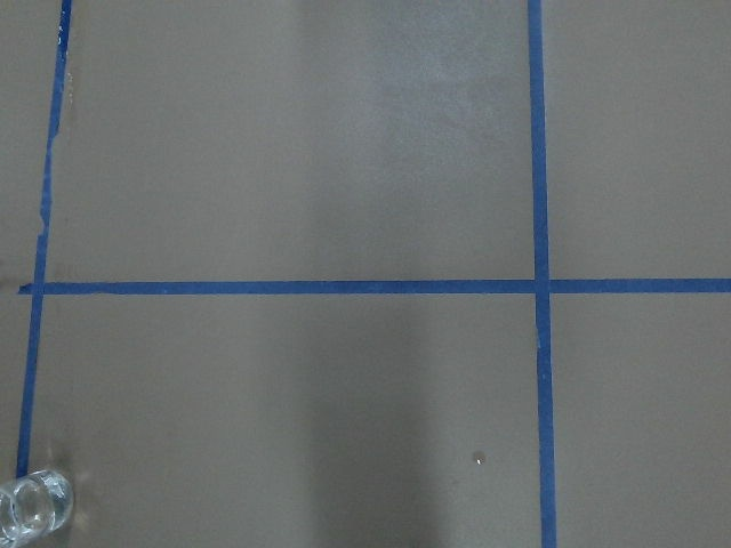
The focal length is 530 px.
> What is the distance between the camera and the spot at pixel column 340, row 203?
16.1 inches, roughly.
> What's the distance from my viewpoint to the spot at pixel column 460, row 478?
14.7 inches or so.
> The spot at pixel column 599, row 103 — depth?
Maybe 15.4 inches.
